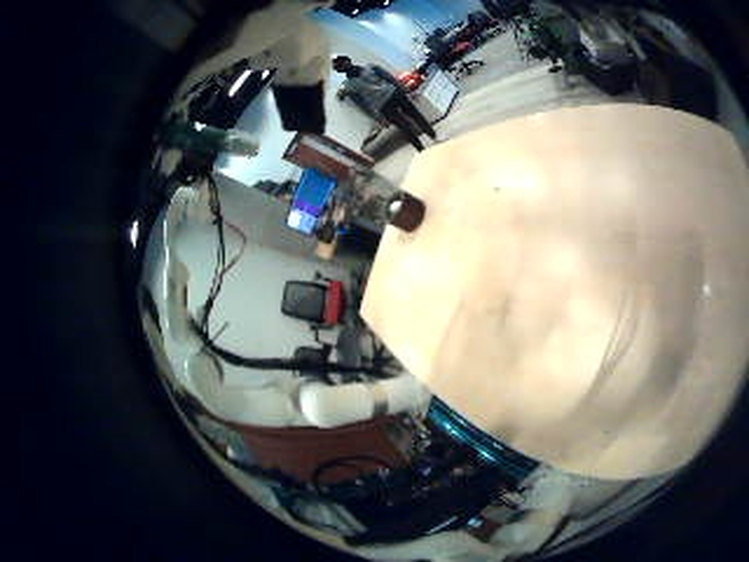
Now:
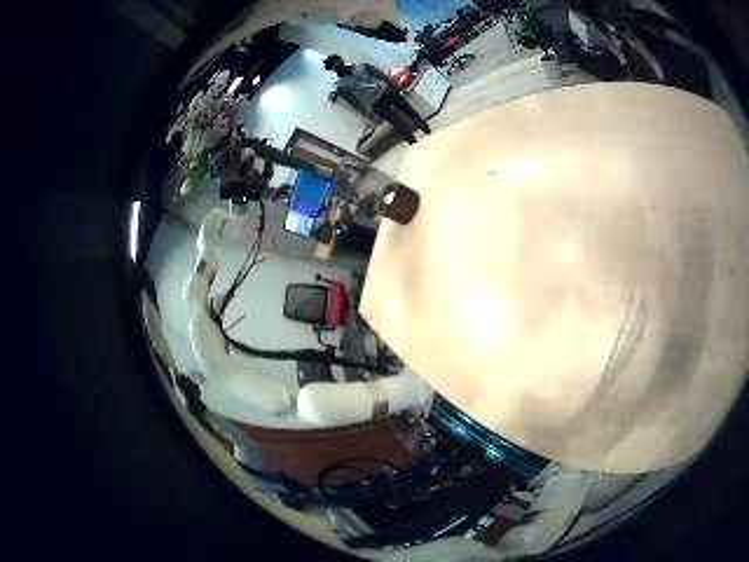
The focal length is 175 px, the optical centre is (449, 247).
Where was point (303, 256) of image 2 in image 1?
[303, 254]
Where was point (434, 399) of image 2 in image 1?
[431, 401]
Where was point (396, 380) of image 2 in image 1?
[396, 382]
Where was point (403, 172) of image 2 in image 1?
[409, 179]
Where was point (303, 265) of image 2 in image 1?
[303, 263]
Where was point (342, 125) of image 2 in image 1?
[349, 125]
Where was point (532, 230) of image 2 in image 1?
[531, 246]
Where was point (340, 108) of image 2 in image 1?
[347, 109]
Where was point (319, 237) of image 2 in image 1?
[321, 237]
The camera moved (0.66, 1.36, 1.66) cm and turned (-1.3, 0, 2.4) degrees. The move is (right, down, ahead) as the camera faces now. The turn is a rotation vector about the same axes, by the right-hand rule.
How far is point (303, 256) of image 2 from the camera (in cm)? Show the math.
Match in image 1: (303, 254)
Lens distortion: too large to triangulate
Estimated depth ~ 192.0 cm
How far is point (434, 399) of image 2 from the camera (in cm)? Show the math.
Match in image 1: (431, 401)
Lens distortion: too large to triangulate
Estimated depth ~ 35.9 cm
